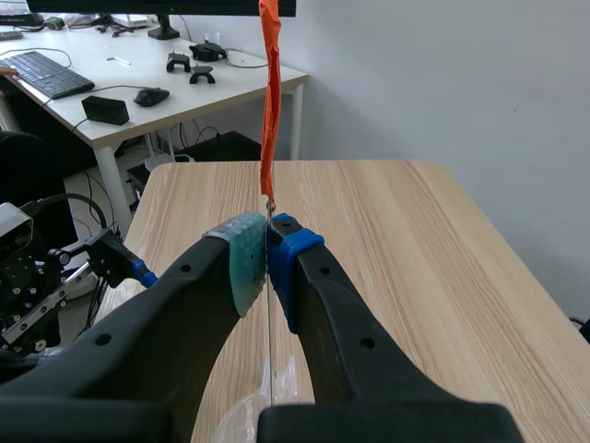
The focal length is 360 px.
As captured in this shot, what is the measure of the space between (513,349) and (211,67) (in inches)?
43.45

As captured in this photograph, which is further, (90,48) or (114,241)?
(90,48)

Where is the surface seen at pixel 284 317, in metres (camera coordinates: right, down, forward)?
(-0.021, 0.124, 0.457)

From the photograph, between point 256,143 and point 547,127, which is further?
point 256,143

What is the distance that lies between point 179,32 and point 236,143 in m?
0.640

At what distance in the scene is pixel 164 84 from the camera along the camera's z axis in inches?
43.70

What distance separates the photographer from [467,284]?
0.511m

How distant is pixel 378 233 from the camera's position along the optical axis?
59.4 cm

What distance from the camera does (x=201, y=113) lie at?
989 mm

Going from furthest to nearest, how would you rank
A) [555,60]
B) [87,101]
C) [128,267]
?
[87,101], [555,60], [128,267]

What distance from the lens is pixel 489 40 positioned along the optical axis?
791mm

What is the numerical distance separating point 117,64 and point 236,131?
479 millimetres

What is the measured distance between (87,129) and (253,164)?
0.433 metres

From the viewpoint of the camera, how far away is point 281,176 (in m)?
0.719

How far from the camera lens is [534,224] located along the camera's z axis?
892 millimetres

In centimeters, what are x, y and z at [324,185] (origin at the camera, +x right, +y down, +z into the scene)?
(4.7, -6.7, 70.0)

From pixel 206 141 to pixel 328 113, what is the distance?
49.1 centimetres

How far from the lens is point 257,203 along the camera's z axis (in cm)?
64.6

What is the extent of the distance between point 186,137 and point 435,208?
1267mm

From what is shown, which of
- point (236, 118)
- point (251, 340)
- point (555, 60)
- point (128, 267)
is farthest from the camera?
point (236, 118)

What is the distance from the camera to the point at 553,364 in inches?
16.34

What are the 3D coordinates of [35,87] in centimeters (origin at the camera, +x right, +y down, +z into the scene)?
(-76.4, -38.1, 102.4)

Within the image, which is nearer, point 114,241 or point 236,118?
point 114,241
